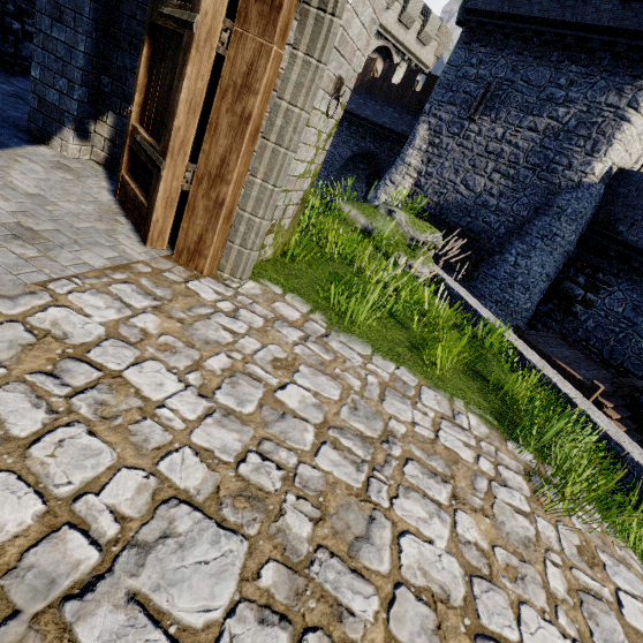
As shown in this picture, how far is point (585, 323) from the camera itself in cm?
1613

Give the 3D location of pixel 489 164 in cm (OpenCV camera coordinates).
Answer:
(815, -764, 1746)

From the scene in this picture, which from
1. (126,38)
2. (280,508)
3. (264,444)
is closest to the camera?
(280,508)

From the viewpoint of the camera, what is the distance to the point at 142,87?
13.0 ft

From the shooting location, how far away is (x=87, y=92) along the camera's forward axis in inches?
191

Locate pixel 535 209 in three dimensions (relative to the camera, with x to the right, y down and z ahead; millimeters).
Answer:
(9565, -5030, 16068)

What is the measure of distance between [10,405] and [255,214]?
250 cm

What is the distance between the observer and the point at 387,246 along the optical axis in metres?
8.75

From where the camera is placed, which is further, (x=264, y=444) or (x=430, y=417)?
(x=430, y=417)

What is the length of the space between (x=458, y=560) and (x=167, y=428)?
75.7 inches

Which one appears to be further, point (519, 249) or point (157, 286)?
point (519, 249)

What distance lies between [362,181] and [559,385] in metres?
28.3

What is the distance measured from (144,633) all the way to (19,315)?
206 centimetres

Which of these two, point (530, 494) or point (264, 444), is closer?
point (264, 444)

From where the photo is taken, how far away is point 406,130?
2399 centimetres

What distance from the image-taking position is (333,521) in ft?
7.02

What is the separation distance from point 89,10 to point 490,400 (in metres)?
6.62

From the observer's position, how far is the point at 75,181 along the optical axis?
4544 mm

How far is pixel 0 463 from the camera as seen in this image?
67.1 inches

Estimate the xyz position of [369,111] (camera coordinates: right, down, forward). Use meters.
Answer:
(3.49, -15.22, 26.18)

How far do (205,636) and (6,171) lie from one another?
481 centimetres

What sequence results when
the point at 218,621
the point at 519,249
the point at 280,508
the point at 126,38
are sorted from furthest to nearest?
the point at 519,249
the point at 126,38
the point at 280,508
the point at 218,621

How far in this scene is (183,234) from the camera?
3.84 m
